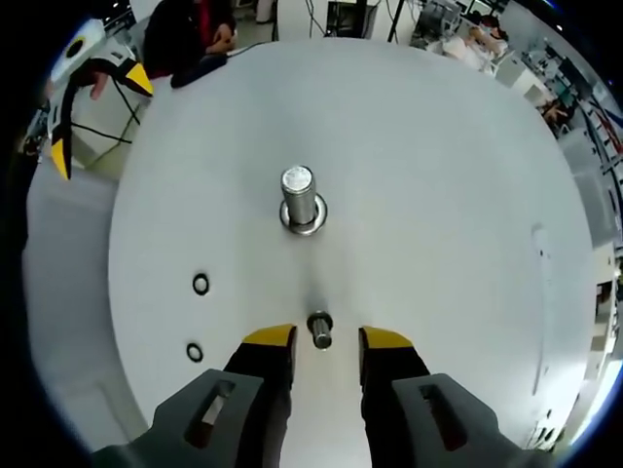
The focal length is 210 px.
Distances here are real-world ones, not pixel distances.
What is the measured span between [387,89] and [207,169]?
25.5 cm

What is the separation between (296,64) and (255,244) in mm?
278

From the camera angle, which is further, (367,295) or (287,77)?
(287,77)

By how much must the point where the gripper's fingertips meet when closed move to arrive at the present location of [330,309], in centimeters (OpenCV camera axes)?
(0.5, -0.7, 2.8)

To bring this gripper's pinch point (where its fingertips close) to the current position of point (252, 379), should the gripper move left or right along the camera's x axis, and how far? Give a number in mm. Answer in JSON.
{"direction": "left", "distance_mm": 28}

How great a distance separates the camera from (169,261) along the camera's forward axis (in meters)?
0.159

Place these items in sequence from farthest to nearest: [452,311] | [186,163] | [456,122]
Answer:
[456,122]
[186,163]
[452,311]

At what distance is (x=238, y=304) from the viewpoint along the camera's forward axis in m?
0.152

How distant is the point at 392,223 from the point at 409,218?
0.71 inches

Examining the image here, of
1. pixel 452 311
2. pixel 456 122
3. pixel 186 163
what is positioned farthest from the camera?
pixel 456 122

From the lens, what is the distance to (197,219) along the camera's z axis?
0.169 m

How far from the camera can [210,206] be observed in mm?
173

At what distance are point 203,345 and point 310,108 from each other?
26.6 centimetres

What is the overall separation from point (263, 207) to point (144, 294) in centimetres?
15.7

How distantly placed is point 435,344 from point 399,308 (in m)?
0.054

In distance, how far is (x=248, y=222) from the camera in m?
0.169

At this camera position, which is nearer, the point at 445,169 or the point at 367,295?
the point at 367,295

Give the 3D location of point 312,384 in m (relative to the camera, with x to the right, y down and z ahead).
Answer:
(-0.004, 0.118, 0.137)

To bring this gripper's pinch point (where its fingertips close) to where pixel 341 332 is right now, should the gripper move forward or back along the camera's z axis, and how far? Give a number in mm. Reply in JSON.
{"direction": "forward", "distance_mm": 23}

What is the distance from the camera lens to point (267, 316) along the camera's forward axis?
0.151 m

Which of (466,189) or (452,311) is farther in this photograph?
(466,189)

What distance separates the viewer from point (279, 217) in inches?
6.71

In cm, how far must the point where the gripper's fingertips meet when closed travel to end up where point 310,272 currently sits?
5.1

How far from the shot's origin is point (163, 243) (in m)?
0.163

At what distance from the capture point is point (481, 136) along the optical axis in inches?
8.37

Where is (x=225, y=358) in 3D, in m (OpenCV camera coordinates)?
(-0.078, 0.101, 0.140)

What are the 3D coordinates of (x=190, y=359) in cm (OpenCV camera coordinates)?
(-11.6, 11.0, 13.7)
